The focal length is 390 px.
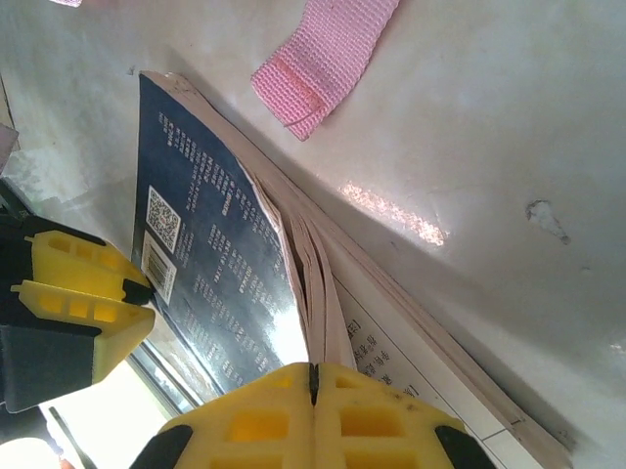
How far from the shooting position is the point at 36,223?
0.635 ft

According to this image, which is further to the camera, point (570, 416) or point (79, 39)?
point (79, 39)

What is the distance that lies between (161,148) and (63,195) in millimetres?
183

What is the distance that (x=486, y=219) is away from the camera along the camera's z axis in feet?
0.31

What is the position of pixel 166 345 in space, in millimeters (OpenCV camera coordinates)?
(-94, 68, 245)

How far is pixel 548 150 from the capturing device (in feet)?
0.27

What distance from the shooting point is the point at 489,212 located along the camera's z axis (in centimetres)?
9.4

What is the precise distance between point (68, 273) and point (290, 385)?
16.9cm

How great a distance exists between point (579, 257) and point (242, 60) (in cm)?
11.5

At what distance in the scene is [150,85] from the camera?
14.6 cm

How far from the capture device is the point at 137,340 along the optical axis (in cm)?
19.5

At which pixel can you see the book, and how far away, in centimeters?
[210,254], 15.8 centimeters

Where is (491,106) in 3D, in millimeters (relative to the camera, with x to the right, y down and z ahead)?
(41, -30, 87)

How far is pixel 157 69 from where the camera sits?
0.532ft

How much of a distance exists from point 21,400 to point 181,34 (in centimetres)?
17.1

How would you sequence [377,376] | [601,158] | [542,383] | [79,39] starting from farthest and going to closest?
[79,39]
[377,376]
[542,383]
[601,158]

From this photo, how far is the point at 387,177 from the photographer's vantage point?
109 mm
